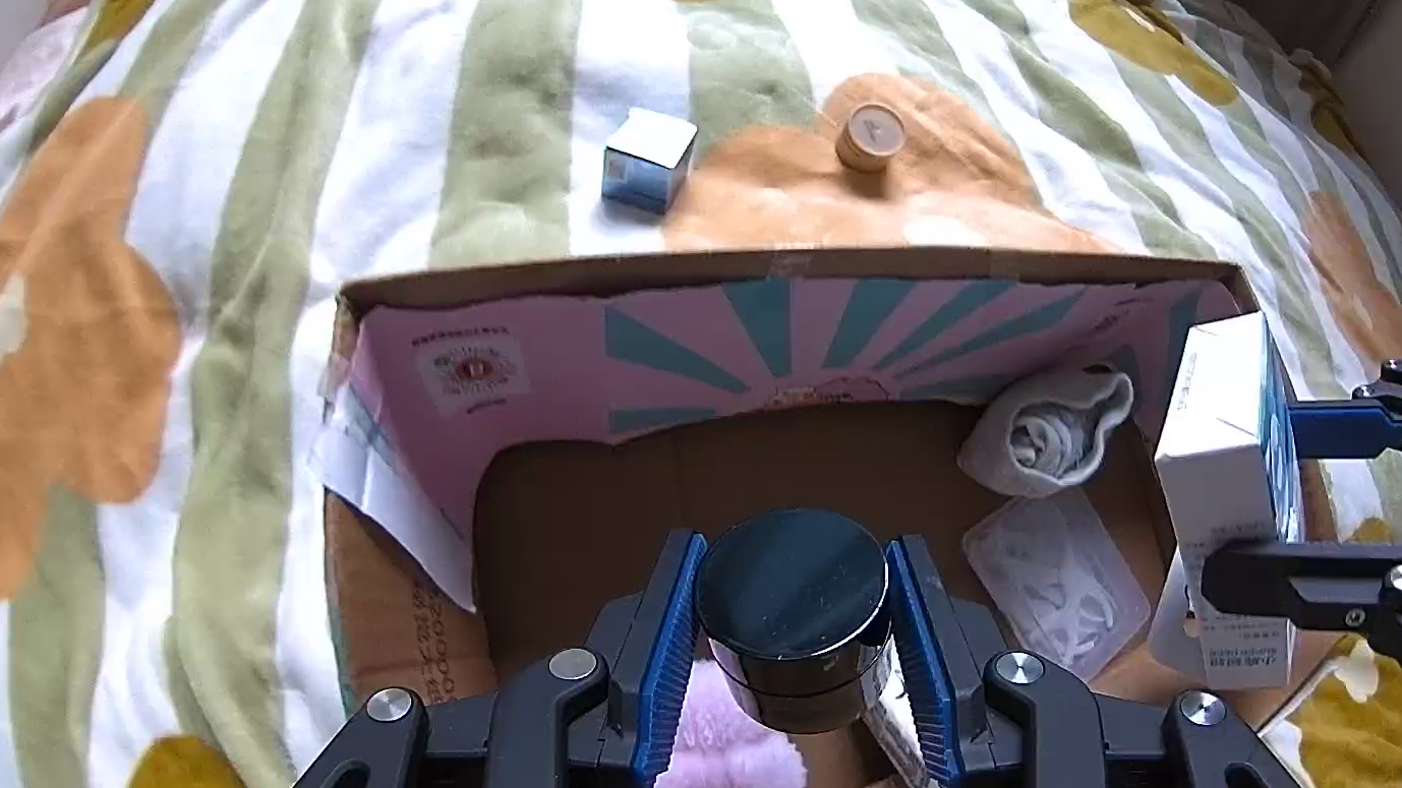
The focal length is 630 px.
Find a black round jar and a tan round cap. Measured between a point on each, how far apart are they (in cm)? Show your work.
Black round jar: at (791, 618), depth ≈ 10.2 cm
Tan round cap: at (871, 136), depth ≈ 33.9 cm
Gap across the image ≈ 19.6 cm
Depth gap = 33.9 - 10.2 = 23.7 cm
Distance = sqrt(gap across the image^2 + depth gap^2) = sqrt(19.6^2 + 23.7^2) = 30.8 cm
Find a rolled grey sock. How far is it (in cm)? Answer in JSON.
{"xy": [1052, 431], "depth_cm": 22.5}
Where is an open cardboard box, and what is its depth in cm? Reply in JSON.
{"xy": [797, 277], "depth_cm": 16.5}
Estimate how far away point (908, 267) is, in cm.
17.2
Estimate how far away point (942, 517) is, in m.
0.244
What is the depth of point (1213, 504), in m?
0.131
